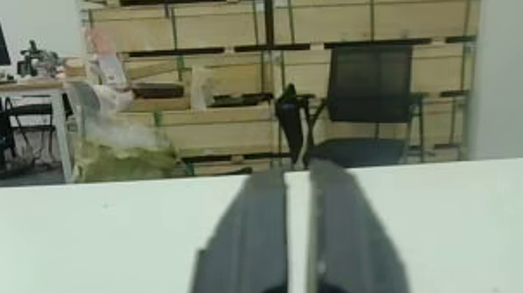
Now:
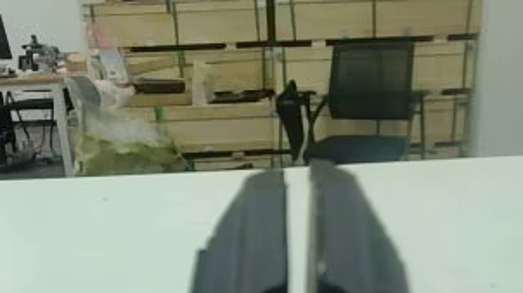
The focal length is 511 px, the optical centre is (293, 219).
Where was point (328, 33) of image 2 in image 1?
[326, 37]
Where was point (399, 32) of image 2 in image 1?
[397, 34]
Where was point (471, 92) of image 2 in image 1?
[470, 94]
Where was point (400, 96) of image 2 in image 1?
[399, 98]
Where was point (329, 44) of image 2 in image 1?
[328, 47]
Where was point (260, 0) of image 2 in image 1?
[259, 4]
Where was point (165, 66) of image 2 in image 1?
[164, 71]
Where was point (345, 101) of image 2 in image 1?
[344, 104]
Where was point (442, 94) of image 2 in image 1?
[441, 96]
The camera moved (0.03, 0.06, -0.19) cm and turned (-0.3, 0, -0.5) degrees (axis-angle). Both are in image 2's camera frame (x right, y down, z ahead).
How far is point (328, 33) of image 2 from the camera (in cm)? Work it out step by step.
In image 1: (326, 37)
Lens distortion: small
Without the rotation = (326, 37) rotated by (0.3, 0, 0.5) degrees = (328, 34)
Shift in y = 34 - 33 = 1 px, too small to triangulate
Depth by eye ≈ 249.2 cm
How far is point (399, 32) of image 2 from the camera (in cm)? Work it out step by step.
In image 1: (397, 34)
Lens distortion: small
Without the rotation = (397, 34) rotated by (0.3, 0, 0.5) degrees = (399, 32)
Shift in x = 399 - 399 = 0 px, too small to triangulate
Depth by eye ≈ 252.0 cm
